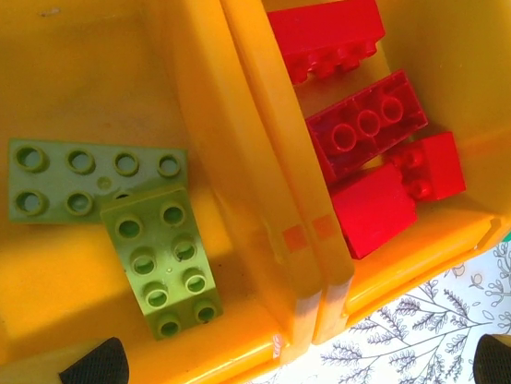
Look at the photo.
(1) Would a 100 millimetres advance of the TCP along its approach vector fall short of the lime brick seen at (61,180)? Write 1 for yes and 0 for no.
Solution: 0
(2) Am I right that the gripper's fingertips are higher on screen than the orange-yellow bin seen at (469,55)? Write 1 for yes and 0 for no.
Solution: 0
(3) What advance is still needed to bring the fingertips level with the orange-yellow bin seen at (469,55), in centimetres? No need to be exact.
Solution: 11 centimetres
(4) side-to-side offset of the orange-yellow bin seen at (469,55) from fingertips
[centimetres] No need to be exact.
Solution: right: 8 centimetres
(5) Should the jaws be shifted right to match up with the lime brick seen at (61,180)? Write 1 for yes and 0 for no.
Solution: 0
